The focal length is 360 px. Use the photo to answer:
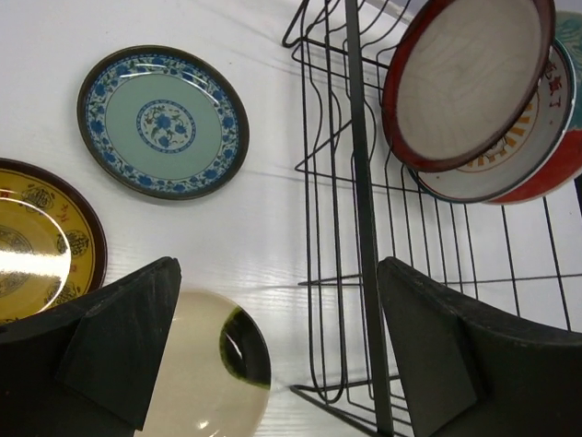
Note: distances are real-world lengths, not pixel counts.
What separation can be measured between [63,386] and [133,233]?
0.250 metres

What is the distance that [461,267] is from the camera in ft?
1.594

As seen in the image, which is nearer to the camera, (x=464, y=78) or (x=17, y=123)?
(x=17, y=123)

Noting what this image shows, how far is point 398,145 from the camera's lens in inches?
17.01

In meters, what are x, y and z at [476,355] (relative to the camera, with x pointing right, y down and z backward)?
(0.038, 0.028, -0.072)

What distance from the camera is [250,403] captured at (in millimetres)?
312

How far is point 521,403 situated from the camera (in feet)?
0.195

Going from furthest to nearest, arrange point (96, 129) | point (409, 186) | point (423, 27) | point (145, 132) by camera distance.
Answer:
point (409, 186) → point (423, 27) → point (145, 132) → point (96, 129)

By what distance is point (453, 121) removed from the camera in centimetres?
37.3

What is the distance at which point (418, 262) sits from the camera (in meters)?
0.451

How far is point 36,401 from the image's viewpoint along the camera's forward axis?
0.067 m

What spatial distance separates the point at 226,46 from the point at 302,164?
0.152m

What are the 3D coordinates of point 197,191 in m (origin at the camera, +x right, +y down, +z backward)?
(-0.086, -0.025, -0.333)

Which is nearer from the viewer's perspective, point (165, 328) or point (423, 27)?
point (165, 328)

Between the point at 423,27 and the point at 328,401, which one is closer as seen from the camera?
the point at 328,401

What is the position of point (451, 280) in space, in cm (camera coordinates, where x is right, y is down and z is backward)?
(21.2, 8.2, -47.0)

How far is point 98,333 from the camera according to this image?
8.7cm

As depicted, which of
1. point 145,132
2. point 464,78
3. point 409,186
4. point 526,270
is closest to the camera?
point 145,132

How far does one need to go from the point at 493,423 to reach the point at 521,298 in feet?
1.846

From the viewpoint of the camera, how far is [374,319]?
8.87 inches

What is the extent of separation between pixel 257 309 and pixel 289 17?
35.3cm

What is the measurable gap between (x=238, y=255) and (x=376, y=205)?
188mm

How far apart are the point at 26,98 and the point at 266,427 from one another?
13.72 inches
